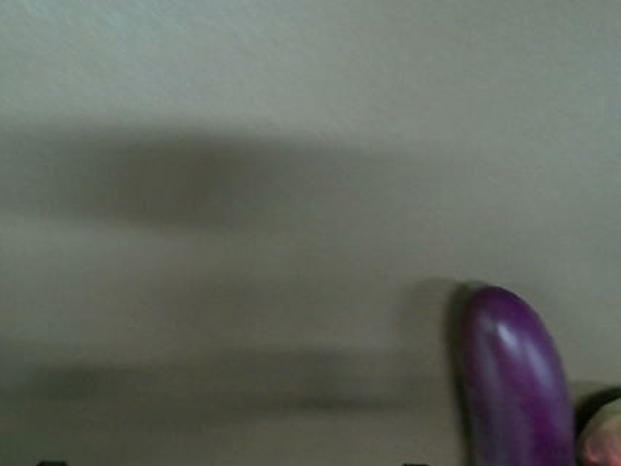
<question>Judging from the image, how far is the point at 135,148 from the point at 529,403?
(a) 28.9 centimeters (b) 17.6 centimeters</question>
<answer>b</answer>
<question>Of the point at 54,48 and the point at 529,403, which lies nearer to the camera?
(a) the point at 54,48 (b) the point at 529,403</question>
<answer>a</answer>
<question>What is the distance between the camera and the point at 84,34?
(a) 9.6 centimeters (b) 18.4 centimeters (c) 67.4 centimeters (d) 35.2 centimeters</question>
<answer>b</answer>
<question>From the camera, how far is the point at 285,306?
(a) 13.9 centimeters (b) 22.3 centimeters (c) 5.4 centimeters (d) 8.7 centimeters</question>
<answer>b</answer>
<question>Measure how far the point at 225,81 and the point at 285,306 are from each other.
(a) 8.8 centimeters (b) 12.5 centimeters</question>
<answer>a</answer>
